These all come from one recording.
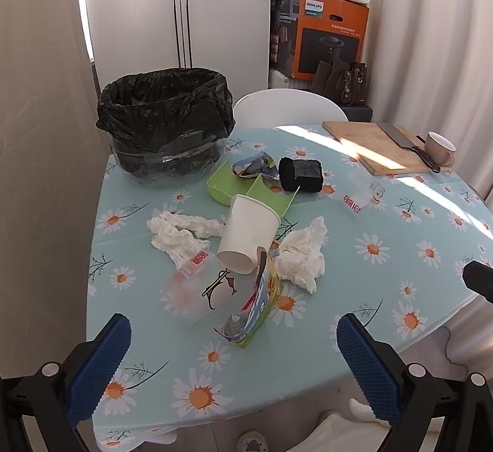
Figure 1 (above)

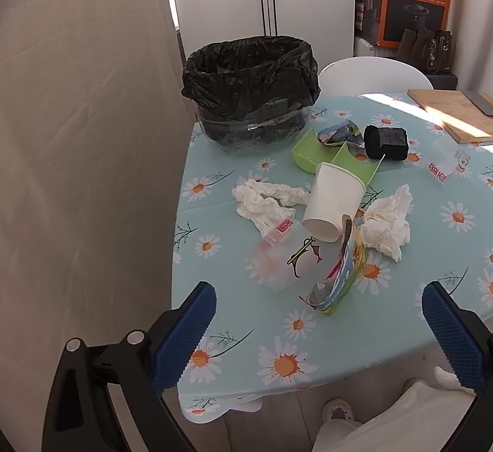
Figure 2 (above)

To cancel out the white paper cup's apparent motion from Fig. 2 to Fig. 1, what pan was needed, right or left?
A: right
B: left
B
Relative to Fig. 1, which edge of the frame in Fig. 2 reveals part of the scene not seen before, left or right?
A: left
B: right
A
